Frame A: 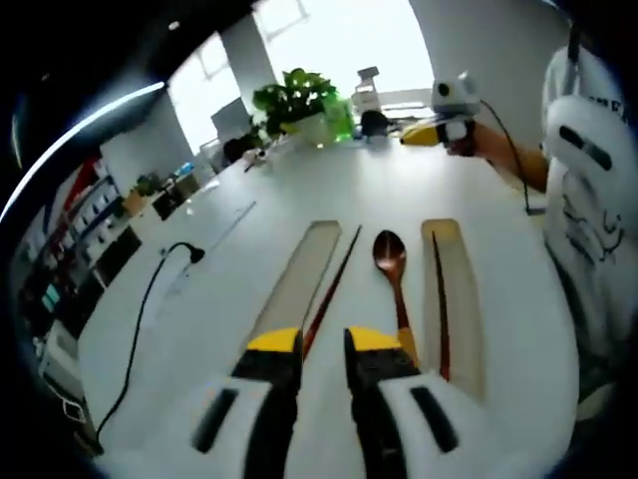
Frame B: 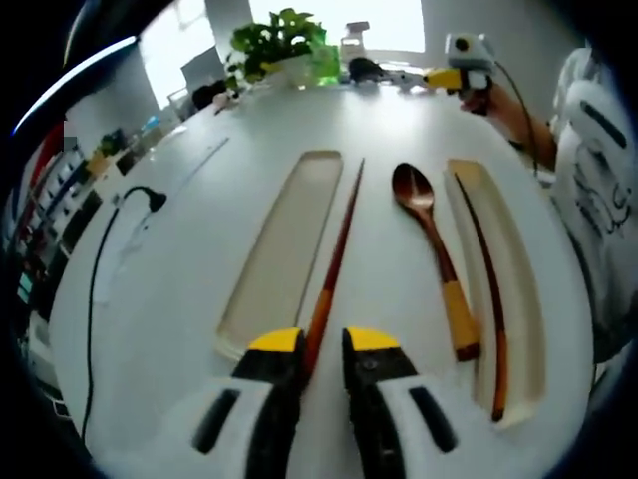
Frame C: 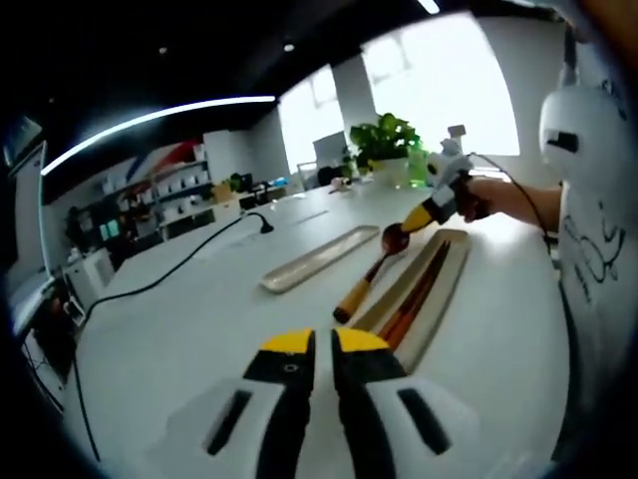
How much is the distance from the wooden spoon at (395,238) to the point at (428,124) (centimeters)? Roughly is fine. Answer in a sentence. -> The wooden spoon at (395,238) and the point at (428,124) are 252 cm apart.
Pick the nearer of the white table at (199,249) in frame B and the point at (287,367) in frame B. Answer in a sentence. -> In the comparison between the white table at (199,249) in frame B and the point at (287,367) in frame B, the closer to the camera is the point at (287,367) in frame B.
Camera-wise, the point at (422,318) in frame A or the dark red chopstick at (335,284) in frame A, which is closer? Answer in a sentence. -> From the camera's viewpoint, the closer of the point at (422,318) in frame A and the dark red chopstick at (335,284) in frame A is the point at (422,318) in frame A.
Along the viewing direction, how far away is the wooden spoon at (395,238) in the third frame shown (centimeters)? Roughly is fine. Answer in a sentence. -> The range from the camera to the wooden spoon at (395,238) in the third frame shown is 28 cm.
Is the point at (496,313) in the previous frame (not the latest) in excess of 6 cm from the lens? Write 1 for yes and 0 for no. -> 1
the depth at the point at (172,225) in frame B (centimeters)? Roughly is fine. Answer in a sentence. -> In camera coordinates, the point at (172,225) in frame B has a depth of 22 cm.
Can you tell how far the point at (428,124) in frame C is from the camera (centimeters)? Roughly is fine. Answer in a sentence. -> Measured from the camera, the point at (428,124) in frame C is 204 cm away.
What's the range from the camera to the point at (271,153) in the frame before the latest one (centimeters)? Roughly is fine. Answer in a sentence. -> The point at (271,153) in the frame before the latest one is at a depth of 28 cm.
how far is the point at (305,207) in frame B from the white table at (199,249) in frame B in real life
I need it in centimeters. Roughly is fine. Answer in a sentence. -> Measured point to point, the white table at (199,249) in frame B and the point at (305,207) in frame B are 12 cm apart.
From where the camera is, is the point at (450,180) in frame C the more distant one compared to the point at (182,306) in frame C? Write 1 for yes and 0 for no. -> 1
